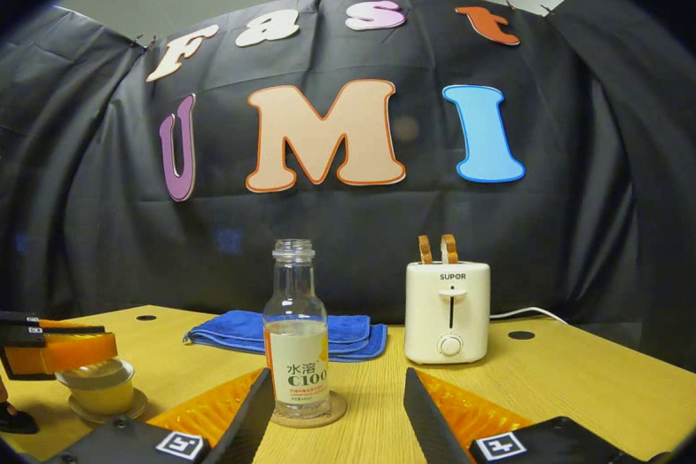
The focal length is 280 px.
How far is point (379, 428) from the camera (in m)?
0.220
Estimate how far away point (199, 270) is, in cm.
68.5
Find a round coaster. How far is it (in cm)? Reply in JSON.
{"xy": [339, 405], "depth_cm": 26.3}
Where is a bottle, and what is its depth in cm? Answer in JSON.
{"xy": [295, 334], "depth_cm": 22.8}
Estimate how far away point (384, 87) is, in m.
0.591
